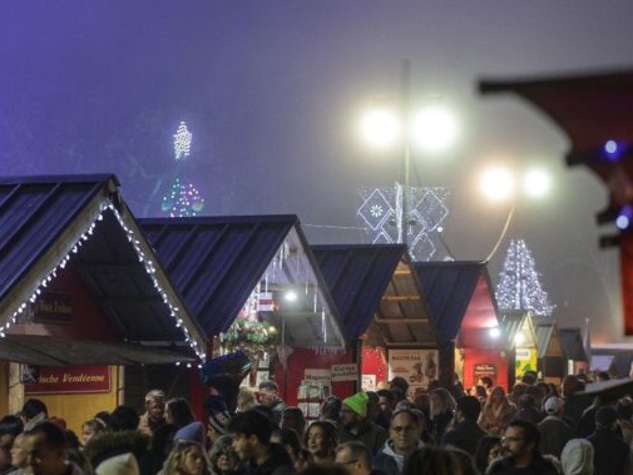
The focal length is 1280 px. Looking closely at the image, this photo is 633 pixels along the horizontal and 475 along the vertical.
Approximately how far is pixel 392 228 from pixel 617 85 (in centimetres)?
3851

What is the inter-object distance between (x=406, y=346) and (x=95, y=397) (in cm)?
1308

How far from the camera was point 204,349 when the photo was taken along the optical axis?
2062cm

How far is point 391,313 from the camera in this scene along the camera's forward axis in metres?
31.9

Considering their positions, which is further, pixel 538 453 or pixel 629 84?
pixel 538 453

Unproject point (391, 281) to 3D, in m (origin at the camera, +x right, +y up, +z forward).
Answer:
(1.78, -1.04, 30.28)

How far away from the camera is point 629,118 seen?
4805 millimetres

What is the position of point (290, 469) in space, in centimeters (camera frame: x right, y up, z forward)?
(-20, -174, 963)

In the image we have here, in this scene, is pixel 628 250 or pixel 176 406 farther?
pixel 176 406

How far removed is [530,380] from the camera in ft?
84.0

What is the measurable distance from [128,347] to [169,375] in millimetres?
2781

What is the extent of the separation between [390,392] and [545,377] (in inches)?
1217

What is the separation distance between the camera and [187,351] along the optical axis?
20.8m

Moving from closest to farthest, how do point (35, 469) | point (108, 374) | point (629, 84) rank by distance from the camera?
point (629, 84), point (35, 469), point (108, 374)

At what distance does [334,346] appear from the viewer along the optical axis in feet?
86.8

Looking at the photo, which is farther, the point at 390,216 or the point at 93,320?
the point at 390,216

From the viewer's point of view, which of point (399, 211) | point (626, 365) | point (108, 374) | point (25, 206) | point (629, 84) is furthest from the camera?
point (626, 365)

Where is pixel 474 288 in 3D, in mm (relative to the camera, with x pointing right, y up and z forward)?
(4267, -1388, 34559)

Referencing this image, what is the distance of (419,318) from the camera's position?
31.6 m

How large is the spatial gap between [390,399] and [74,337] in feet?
16.1

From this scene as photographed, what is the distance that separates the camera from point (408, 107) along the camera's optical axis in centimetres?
2828

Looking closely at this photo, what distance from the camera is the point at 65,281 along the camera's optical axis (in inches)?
774

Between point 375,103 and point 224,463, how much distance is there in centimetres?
1908
